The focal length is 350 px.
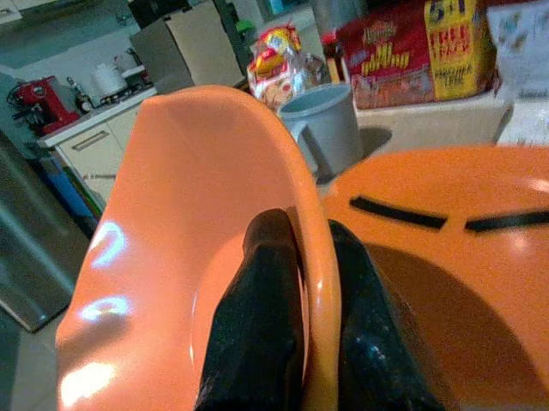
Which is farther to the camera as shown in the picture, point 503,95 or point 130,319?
point 503,95

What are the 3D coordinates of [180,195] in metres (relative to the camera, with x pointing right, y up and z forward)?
(-0.048, 0.003, 0.180)

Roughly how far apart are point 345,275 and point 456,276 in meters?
0.159

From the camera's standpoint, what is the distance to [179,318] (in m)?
0.187

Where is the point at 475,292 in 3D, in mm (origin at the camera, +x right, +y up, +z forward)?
(106, -48, 182)

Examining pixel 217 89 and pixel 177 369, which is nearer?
pixel 217 89

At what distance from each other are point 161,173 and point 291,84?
1.322ft

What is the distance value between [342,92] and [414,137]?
9.8 cm

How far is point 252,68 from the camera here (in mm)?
557

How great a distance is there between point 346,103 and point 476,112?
0.153 meters

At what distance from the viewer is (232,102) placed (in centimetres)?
9.9

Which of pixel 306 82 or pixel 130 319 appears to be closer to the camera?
pixel 130 319

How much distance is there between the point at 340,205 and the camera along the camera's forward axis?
0.288 m

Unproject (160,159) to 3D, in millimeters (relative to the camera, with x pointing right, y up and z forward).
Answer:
(-57, 21, 175)

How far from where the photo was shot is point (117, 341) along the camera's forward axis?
18.9 centimetres

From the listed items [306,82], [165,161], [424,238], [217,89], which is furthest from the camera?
[306,82]

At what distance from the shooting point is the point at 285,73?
53.9 centimetres

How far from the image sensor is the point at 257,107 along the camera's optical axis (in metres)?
0.089

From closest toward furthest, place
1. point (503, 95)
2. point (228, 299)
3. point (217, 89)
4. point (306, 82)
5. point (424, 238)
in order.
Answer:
point (228, 299) → point (217, 89) → point (424, 238) → point (503, 95) → point (306, 82)

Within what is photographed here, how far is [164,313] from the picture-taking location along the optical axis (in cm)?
19.1

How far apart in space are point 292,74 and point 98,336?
456 millimetres

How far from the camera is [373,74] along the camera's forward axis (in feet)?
1.453

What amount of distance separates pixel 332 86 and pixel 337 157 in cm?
7.7
